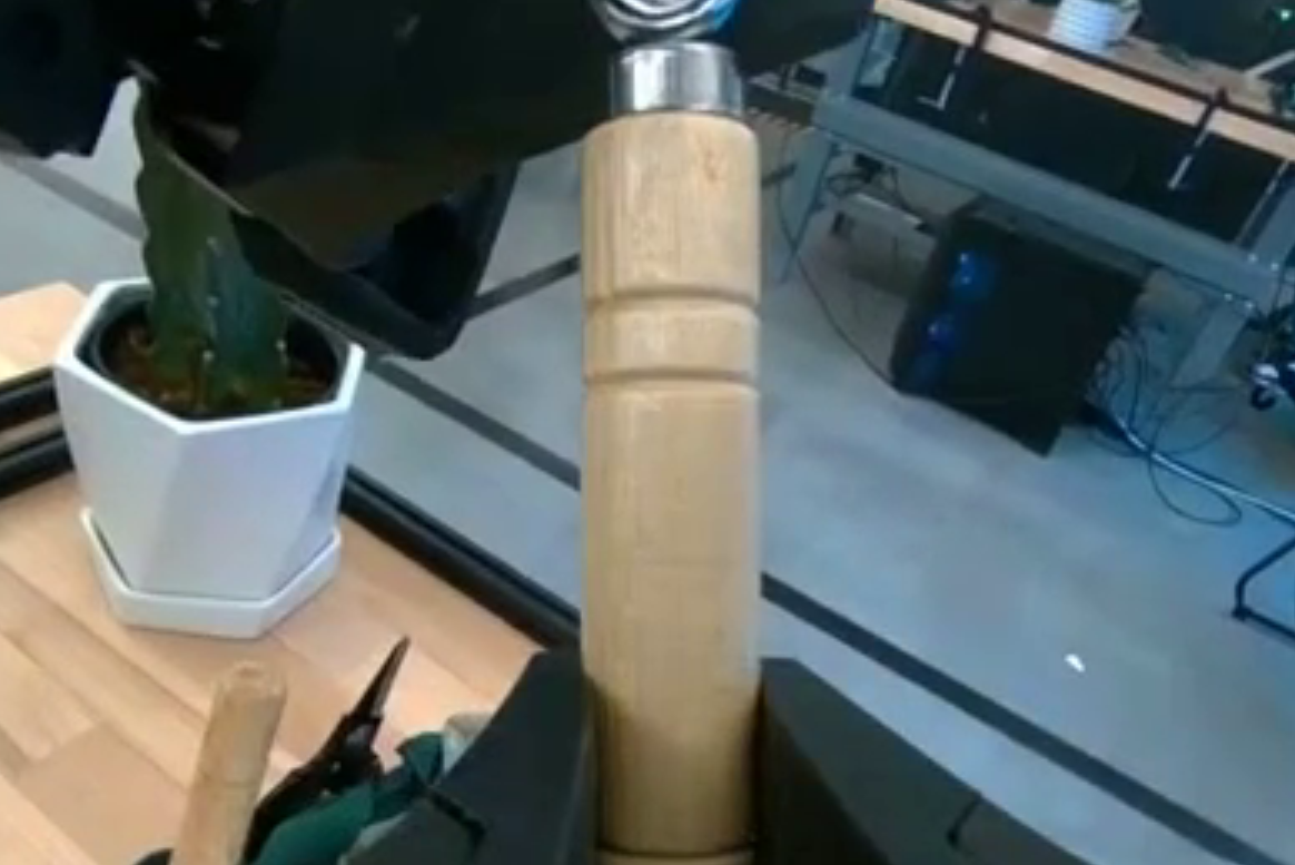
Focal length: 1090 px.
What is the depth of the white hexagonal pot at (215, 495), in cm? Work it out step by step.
True size ≈ 12.1 cm
Edge pixels: (72, 446), (340, 477)
Size in the image = √((340 - 72)² + (477 - 446)²) = 270 px
Distance = focal length × true size / size in the image = 1090 × 12.1 / 270 = 48.8 cm
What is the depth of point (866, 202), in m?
3.16
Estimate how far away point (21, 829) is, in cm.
44.0
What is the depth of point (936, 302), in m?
2.75
